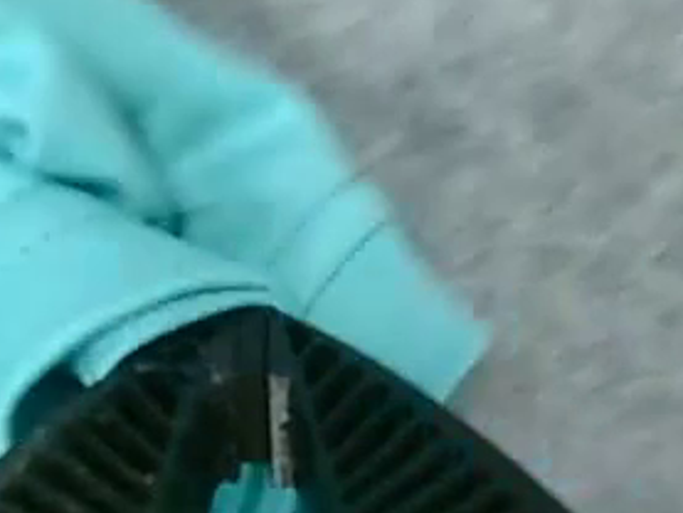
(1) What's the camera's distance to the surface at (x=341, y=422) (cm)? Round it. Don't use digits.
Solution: eleven centimetres
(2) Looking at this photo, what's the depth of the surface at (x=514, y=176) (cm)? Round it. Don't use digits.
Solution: sixteen centimetres
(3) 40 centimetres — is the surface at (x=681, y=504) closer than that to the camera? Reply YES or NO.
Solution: YES
